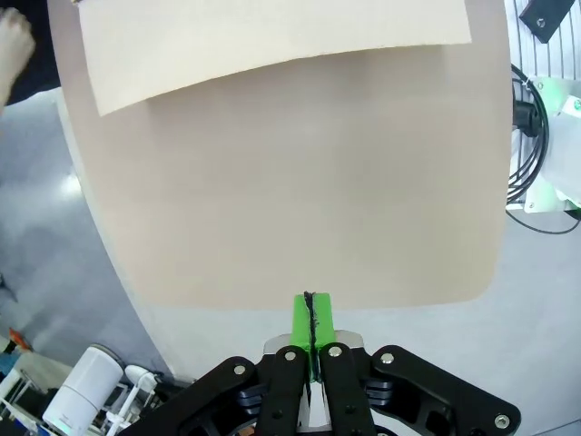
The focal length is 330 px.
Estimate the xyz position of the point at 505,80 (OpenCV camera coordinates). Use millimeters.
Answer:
(241, -158, 285)

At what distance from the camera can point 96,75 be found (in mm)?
229

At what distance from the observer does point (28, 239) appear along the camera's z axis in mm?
1928

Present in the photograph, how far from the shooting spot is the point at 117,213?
47.2 centimetres

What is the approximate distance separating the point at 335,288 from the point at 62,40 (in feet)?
1.807

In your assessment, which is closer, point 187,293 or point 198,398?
point 198,398

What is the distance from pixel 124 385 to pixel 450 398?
10.653 feet

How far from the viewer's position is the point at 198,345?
2.004 m

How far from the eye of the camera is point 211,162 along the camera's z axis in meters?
0.402

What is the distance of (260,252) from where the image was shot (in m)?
0.456

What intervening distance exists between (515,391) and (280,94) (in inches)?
95.80

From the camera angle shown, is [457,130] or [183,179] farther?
[183,179]

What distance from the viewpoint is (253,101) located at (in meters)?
0.356

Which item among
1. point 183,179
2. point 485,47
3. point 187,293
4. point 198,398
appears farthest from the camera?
point 187,293

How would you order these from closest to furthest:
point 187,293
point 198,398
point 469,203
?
point 198,398 → point 469,203 → point 187,293

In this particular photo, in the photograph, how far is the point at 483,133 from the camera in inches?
12.61

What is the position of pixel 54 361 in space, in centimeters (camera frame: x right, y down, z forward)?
(-275.5, 162.6, 289.8)

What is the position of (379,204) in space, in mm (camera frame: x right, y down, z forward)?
(109, -21, 389)

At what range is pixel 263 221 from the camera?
0.430 meters

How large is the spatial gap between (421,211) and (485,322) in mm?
1382

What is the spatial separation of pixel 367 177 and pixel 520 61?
0.335 m

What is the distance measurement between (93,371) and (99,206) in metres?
2.430
